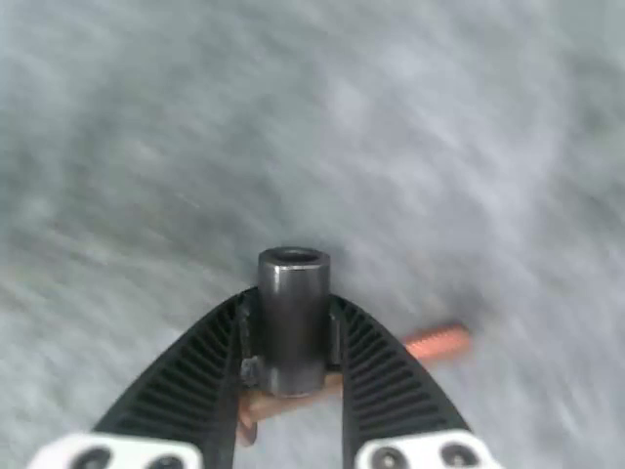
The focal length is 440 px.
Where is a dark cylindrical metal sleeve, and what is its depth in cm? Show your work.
Location: (294, 274)
Edge pixels: (291, 396), (294, 248)
Size in the image = √((294 − 291)² + (396 − 248)²) = 148 px
Actual size ≈ 3.9 cm
Distance from the camera = focal length × actual size / size in the image = 440 × 3.9 / 148 = 11.6 cm
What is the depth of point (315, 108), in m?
0.107
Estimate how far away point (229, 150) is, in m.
0.111
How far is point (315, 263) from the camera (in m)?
0.114
